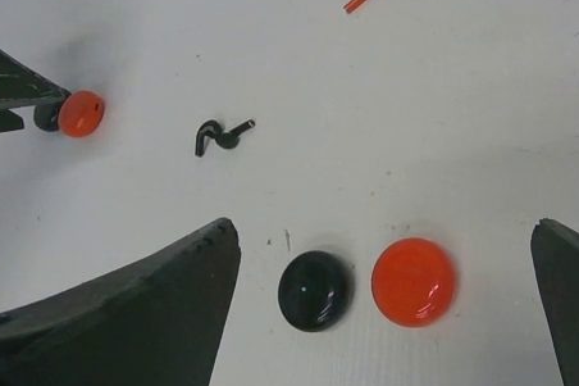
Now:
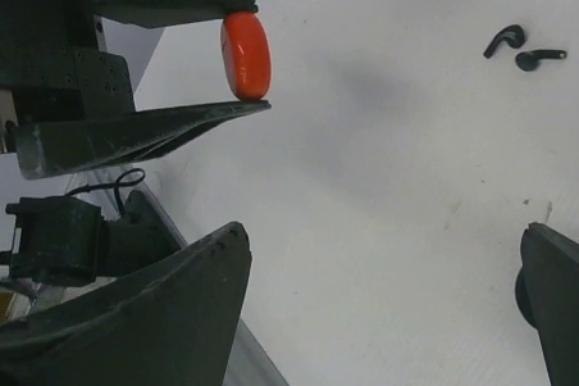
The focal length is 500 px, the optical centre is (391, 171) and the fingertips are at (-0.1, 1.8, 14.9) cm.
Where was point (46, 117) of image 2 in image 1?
out of view
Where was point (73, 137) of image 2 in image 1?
out of view
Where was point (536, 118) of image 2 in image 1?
[251, 177]
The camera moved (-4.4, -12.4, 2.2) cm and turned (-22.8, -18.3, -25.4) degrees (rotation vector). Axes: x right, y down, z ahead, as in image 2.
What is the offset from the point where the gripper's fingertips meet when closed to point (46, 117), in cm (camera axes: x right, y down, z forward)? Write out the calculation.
Match in image 1: out of view, so can't triangulate
Depth by eye ≈ 22.8 cm
Right of the camera ≈ -15.9 cm
Down from the camera ≈ -2.5 cm
From the fingertips = (right, down, depth) - fingertips = (-15.9, -2.5, 22.8) - (-0.1, 1.8, 14.9) = (-15.8, -4.3, 7.9) cm
Between the fingers? no
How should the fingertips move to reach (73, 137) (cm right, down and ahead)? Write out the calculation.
Match in image 1: out of view, so can't triangulate
Depth by eye ≈ 20.7 cm
Right of the camera = (x - centre x) * depth / focal length = (73 - 391) * 20.7 / 500 = -13.2 cm
Down from the camera = (y - centre y) * depth / focal length = (137 - 171) * 20.7 / 500 = -1.4 cm
From the fingertips = (right, down, depth) - fingertips = (-13.2, -1.4, 20.7) - (-0.1, 1.8, 14.9) = (-13.1, -3.2, 5.8) cm
Between the fingers? no
